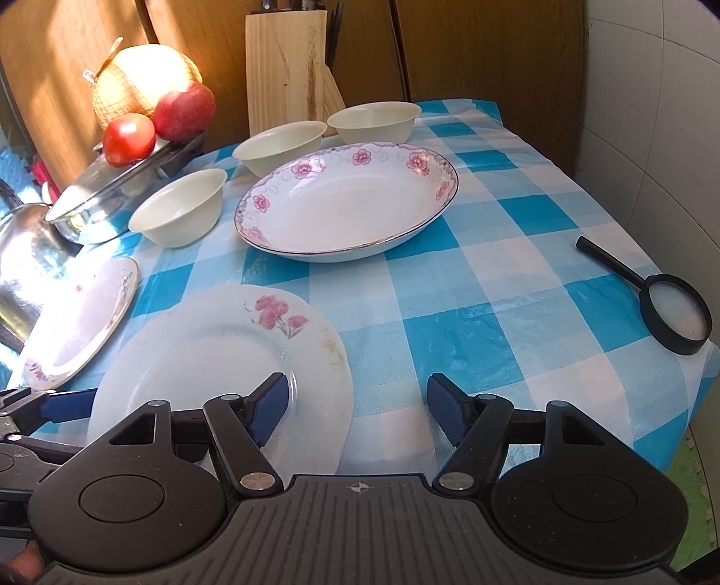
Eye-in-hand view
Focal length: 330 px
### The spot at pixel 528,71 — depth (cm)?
44.0 cm.

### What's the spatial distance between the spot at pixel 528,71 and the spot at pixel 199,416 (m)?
0.673 m.

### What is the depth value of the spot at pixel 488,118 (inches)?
17.0 in.

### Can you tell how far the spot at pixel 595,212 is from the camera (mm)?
243 mm.

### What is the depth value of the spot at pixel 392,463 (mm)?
143 mm.

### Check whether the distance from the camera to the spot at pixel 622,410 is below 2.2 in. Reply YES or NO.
NO.

